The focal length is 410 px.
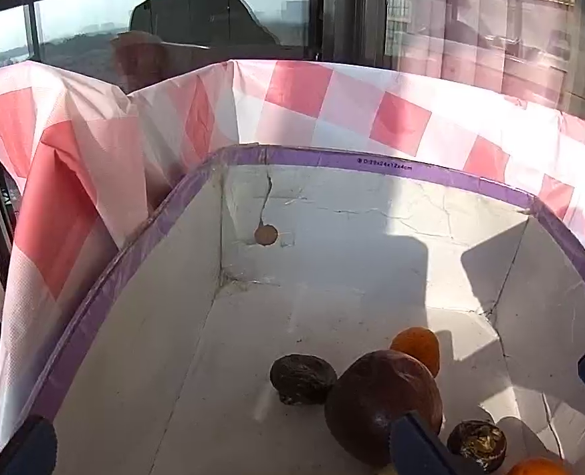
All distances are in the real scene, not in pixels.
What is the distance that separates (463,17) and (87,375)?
2.555 feet

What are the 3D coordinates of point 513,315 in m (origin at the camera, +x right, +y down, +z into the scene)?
(0.177, 0.053, 0.289)

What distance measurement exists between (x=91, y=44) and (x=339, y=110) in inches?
13.32

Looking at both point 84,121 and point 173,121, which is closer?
point 84,121

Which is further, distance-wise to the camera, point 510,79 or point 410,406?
point 510,79

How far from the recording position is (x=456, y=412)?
245 millimetres

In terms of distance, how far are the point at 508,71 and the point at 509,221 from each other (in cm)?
54.3

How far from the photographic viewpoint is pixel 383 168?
0.293 m

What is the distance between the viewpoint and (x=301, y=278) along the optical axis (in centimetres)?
33.7

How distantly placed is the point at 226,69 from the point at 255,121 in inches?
2.31

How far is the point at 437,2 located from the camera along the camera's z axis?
524 millimetres

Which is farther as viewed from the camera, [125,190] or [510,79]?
[510,79]

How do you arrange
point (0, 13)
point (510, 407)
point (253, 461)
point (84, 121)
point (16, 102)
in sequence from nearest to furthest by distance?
point (84, 121) < point (16, 102) < point (253, 461) < point (510, 407) < point (0, 13)

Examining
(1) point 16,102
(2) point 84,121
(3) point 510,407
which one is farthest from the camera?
(3) point 510,407

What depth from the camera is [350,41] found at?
458 millimetres

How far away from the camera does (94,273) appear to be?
16.2 cm

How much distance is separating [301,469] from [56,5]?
0.587m

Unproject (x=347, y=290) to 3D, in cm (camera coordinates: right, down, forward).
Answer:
(4.6, 4.3, 33.8)

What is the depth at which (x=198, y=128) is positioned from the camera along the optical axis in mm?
305

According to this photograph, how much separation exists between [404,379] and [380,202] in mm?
149

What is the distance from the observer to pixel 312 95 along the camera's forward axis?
0.406 m

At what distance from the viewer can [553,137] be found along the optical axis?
16.21 inches

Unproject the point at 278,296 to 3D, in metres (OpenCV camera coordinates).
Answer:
(-0.011, 0.047, 0.328)
